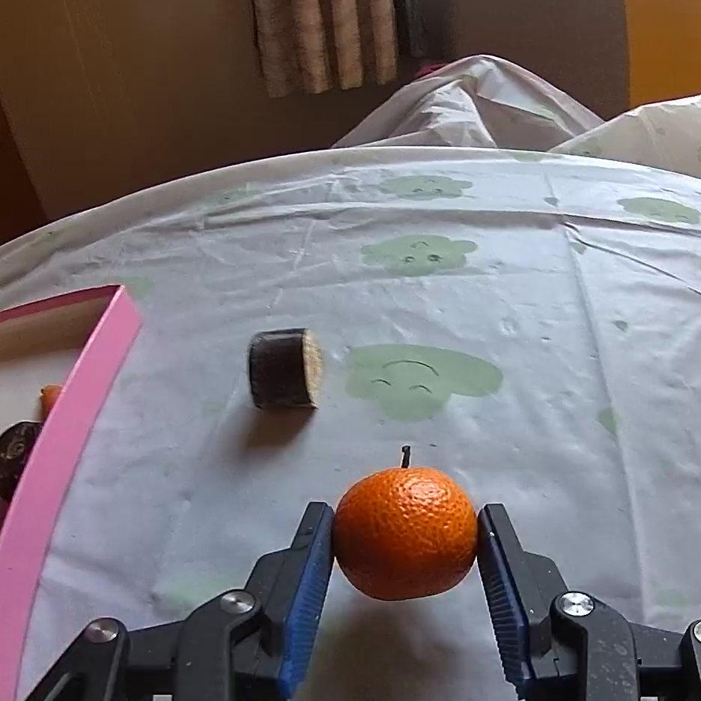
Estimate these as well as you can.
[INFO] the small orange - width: 37 mm
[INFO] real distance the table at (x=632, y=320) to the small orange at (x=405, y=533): 174 mm
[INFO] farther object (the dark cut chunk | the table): the table
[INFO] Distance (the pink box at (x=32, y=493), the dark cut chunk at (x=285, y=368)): 124 mm
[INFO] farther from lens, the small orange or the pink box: the pink box
